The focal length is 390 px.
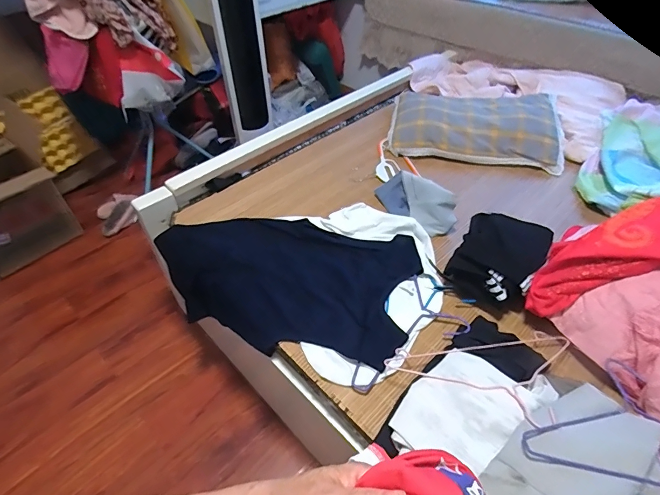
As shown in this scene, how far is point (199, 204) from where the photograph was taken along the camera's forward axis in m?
1.053

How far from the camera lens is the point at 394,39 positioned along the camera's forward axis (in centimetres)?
181.5

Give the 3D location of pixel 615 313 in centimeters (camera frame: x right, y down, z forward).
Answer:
(53.7, 12.4, 73.4)

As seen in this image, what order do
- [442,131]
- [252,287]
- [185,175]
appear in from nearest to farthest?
[252,287] < [185,175] < [442,131]

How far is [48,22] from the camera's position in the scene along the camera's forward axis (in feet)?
3.921

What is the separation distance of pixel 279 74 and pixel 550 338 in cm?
180.0

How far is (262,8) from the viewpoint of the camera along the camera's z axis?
1.487 metres

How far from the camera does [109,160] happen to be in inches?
67.49

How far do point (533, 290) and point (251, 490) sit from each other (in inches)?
26.55

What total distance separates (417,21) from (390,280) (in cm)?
146.4

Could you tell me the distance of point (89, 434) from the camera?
106.3 centimetres

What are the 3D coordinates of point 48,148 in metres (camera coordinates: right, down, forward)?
(-1.152, -0.405, 1.581)

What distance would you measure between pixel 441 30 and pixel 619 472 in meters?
1.769

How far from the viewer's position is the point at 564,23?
56.91 inches

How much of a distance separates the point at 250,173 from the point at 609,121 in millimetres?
1136

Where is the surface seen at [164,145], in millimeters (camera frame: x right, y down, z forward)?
(-750, -463, 1754)

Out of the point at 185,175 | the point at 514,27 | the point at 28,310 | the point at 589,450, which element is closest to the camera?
the point at 589,450

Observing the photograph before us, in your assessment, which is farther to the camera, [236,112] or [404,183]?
[236,112]

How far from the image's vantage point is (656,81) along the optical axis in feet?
4.273

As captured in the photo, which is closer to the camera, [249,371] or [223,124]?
[249,371]

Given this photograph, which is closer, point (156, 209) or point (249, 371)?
point (156, 209)

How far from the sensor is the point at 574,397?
25.14 inches

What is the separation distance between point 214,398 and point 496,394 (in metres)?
0.809
